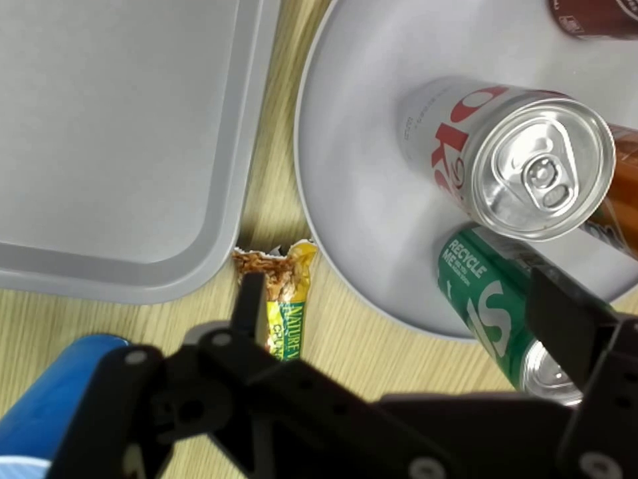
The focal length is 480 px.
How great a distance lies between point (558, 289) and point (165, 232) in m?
0.21

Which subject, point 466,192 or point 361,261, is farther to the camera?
point 361,261

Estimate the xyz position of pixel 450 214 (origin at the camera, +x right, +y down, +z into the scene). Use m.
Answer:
(0.080, -0.015, 0.300)

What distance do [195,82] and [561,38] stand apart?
0.20 meters

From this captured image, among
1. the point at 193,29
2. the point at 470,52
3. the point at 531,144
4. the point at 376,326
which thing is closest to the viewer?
the point at 531,144

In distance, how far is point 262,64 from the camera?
0.24 meters

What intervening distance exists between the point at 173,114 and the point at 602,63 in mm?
240

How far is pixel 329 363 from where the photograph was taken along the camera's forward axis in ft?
1.09

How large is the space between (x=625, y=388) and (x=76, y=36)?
0.26m

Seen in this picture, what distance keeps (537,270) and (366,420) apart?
10.1cm

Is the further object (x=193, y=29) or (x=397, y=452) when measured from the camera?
(x=193, y=29)

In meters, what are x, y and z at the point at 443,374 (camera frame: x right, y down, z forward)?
(0.089, 0.096, 0.350)

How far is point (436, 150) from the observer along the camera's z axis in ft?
0.69

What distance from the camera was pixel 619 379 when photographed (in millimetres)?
90

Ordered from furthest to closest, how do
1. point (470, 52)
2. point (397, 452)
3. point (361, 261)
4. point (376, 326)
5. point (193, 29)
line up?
point (376, 326)
point (361, 261)
point (470, 52)
point (193, 29)
point (397, 452)

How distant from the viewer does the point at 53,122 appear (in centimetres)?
24.8

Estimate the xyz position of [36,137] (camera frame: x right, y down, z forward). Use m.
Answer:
(-0.148, -0.053, 0.250)

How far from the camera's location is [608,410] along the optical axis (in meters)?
0.08

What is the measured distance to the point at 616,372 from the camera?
0.303 ft

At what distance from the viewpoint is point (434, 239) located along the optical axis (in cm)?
30.5

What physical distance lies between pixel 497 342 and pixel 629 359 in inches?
5.50

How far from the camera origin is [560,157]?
7.16 inches

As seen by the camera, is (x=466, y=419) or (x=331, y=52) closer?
(x=466, y=419)
